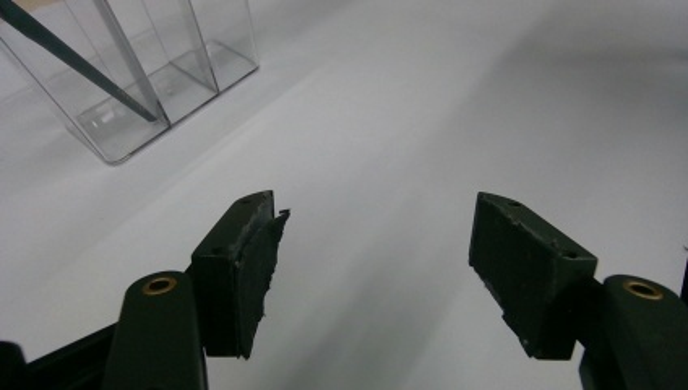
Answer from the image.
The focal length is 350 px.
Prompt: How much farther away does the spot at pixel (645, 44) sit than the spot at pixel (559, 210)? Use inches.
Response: 3.9 inches

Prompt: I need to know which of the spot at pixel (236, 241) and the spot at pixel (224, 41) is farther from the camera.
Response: The spot at pixel (224, 41)

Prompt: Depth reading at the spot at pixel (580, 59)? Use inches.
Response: 11.3 inches

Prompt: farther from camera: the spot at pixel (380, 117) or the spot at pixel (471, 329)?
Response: The spot at pixel (380, 117)

